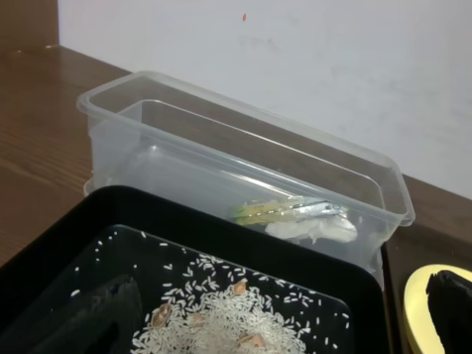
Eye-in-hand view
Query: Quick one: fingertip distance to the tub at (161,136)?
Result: ~21.0 cm
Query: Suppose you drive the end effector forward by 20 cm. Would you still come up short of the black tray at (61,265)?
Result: no
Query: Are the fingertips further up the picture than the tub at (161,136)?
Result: no
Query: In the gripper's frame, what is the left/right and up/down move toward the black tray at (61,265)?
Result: left by 16.7 cm, then down by 9.6 cm
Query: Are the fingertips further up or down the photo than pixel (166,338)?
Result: up
